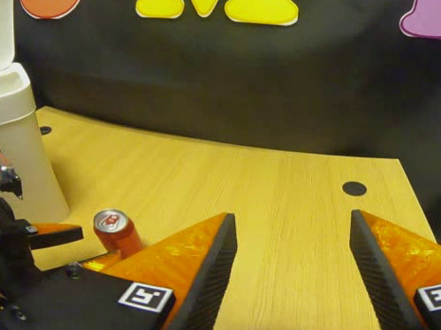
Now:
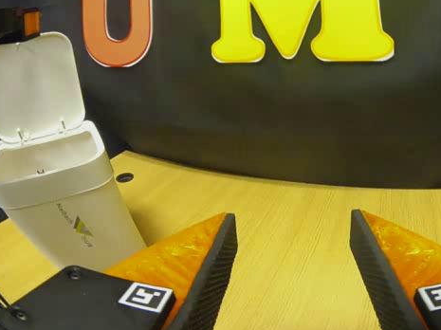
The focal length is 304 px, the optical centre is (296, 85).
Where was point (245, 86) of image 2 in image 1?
[161, 41]
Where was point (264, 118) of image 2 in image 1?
[174, 73]
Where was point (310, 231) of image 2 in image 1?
[211, 189]
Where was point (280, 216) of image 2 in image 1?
[184, 173]
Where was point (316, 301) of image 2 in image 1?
hidden
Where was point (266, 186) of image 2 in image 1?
[173, 142]
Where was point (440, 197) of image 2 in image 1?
[338, 163]
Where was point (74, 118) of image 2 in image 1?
[4, 59]
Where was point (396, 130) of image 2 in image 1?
[294, 92]
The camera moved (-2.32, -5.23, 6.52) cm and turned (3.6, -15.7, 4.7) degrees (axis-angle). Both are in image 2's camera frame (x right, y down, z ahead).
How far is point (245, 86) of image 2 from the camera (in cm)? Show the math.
Same point in image 1: (161, 41)
Lens distortion: too large to triangulate
Depth ≈ 63.6 cm
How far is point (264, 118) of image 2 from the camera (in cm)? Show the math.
Same point in image 1: (174, 73)
Lens distortion: too large to triangulate
Depth ≈ 65.4 cm
